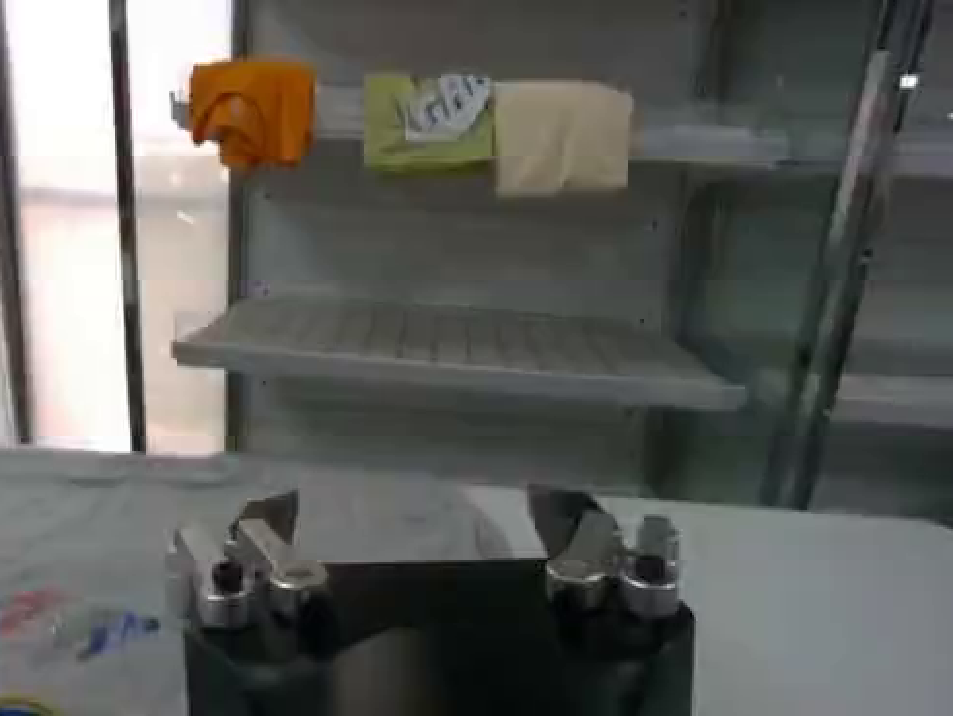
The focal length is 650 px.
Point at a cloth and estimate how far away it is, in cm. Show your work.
Pixel: (561, 119)
Opposite edges: (496, 138), (629, 138)
Apparent size = 629 - 496 = 133 px
True size ~ 18.6 cm
Distance from the camera = focal length * true size / apparent size = 650 * 18.6 / 133 = 90.9 cm
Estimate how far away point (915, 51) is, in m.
0.743
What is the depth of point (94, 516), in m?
0.405
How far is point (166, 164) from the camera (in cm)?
153.9
